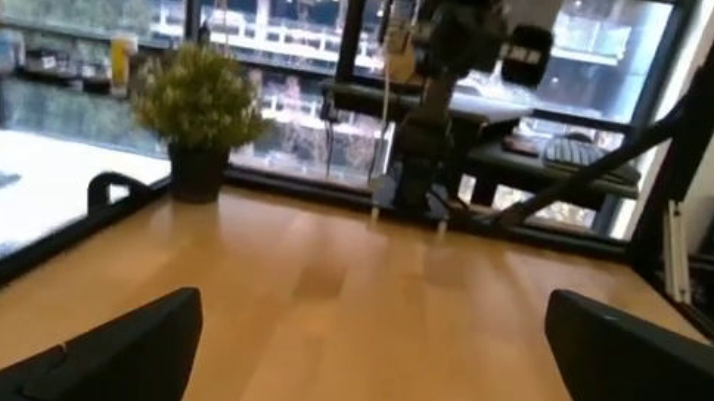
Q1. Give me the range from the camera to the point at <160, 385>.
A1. The camera is 3.2 in from the point at <160, 385>.

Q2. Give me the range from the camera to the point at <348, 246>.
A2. The camera is 24.3 in from the point at <348, 246>.

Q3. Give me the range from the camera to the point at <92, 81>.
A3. The camera is 74.5 in from the point at <92, 81>.

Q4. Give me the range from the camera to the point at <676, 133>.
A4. The camera is 27.5 in from the point at <676, 133>.

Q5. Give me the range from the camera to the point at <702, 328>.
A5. The camera is 23.1 in from the point at <702, 328>.

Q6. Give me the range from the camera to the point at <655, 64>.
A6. The camera is 124.0 in from the point at <655, 64>.

